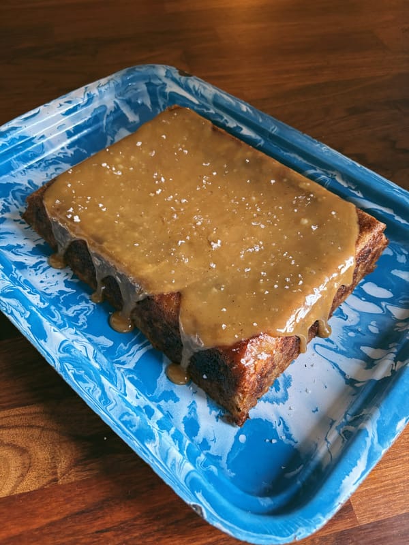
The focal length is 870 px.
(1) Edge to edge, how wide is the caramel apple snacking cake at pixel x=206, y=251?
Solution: Approximately 0.190 m.
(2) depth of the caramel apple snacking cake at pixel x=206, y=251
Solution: Approximately 0.527 m.
